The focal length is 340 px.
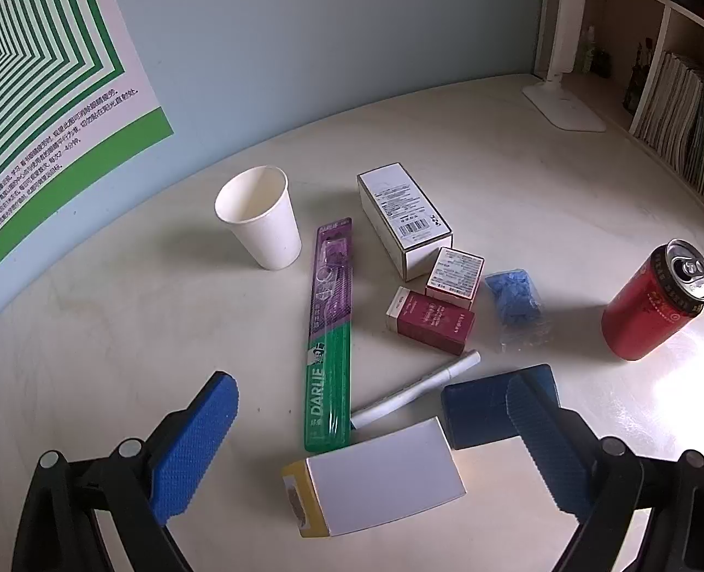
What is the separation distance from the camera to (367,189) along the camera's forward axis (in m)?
0.302

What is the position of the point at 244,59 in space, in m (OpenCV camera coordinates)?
(-0.148, -0.302, 0.361)

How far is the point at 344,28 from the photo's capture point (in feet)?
1.226

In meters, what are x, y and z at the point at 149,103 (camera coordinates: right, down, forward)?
(-0.276, -0.244, 0.345)

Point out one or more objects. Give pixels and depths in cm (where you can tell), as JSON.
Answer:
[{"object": "blue crumpled bag", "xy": [515, 296], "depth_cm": 25.3}, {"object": "paper cup", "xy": [259, 225], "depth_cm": 26.5}, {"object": "white-and-yellow box", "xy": [380, 482], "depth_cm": 18.2}, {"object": "green-striped poster", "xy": [16, 83]}, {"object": "small white box", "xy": [455, 277], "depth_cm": 24.7}, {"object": "white pen", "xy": [415, 390], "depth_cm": 23.5}]

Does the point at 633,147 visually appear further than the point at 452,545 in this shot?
Yes

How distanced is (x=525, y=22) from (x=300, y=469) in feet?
2.457

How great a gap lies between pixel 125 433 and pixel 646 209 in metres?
0.650

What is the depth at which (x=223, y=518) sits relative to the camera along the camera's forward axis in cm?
20.7

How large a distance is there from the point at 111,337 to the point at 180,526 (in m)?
0.224

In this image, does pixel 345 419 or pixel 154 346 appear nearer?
pixel 345 419

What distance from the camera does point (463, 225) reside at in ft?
1.066

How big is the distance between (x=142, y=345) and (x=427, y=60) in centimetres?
57.1

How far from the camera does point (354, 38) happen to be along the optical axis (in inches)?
15.38

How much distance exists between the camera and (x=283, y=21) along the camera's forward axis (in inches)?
13.29

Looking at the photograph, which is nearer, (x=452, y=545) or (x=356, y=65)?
(x=452, y=545)

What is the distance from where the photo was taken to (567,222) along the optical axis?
309 mm

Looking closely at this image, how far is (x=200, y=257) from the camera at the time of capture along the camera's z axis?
1.157 feet
